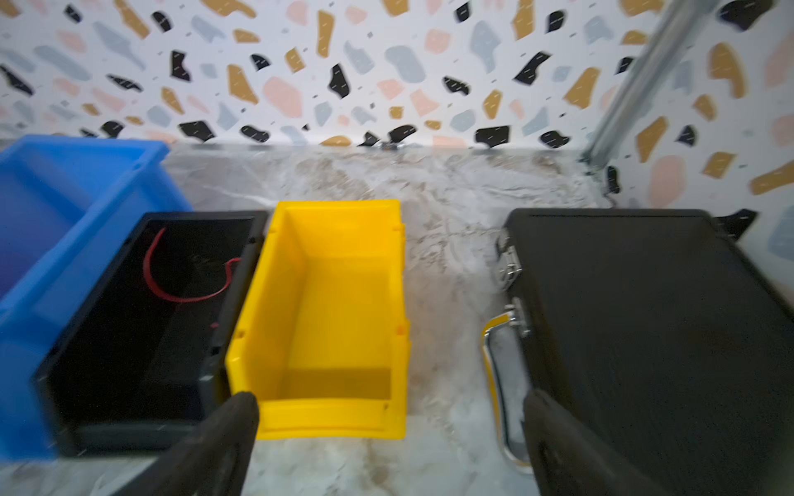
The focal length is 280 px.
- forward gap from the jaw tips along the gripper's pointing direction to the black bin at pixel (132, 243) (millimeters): 156
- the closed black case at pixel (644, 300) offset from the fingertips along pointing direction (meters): 0.12
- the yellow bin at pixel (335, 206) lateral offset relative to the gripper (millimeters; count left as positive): +55
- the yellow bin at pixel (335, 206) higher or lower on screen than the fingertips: higher
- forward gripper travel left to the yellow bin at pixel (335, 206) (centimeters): 19
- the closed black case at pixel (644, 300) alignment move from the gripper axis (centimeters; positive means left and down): [-20, +5]
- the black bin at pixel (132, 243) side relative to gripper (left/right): left
